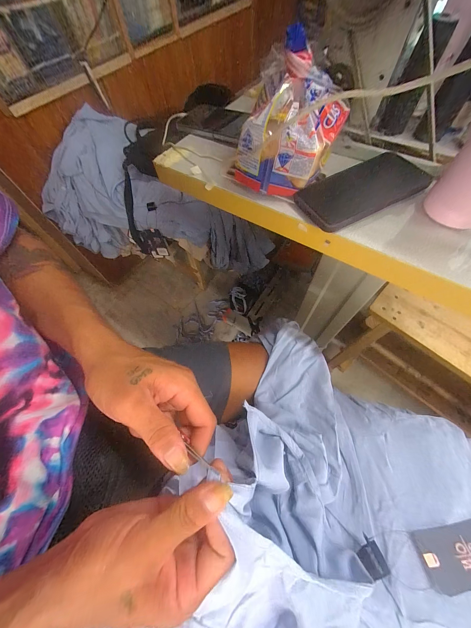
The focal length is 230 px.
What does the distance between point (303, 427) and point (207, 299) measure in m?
0.841

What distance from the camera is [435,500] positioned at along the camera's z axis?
0.269 m

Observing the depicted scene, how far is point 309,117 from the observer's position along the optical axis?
0.251 meters

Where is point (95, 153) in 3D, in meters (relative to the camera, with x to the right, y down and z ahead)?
(-0.408, -0.467, 0.662)

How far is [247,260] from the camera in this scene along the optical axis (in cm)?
89.0

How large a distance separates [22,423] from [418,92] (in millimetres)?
658

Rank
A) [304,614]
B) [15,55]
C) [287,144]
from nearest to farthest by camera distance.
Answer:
[304,614] < [287,144] < [15,55]

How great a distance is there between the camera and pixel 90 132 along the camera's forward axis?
656 mm

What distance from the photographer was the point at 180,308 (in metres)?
1.115

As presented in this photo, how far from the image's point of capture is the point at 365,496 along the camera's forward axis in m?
0.281

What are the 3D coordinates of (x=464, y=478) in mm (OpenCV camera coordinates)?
(283, 203, 280)

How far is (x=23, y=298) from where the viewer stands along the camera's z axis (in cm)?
25.4

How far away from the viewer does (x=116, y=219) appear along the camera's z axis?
0.730 m

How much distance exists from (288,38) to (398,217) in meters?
0.235

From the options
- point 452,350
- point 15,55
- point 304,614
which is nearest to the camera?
point 304,614

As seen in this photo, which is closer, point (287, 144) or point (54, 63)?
point (287, 144)

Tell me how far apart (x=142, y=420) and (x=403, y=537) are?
31.5 cm

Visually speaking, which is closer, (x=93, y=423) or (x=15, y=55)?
(x=93, y=423)

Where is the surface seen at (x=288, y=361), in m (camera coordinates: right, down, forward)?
(0.092, 0.083, 0.396)

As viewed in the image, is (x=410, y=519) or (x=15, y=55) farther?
(x=15, y=55)

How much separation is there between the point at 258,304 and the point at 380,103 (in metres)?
0.755

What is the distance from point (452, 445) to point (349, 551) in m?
0.201

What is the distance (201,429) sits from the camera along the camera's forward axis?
204mm
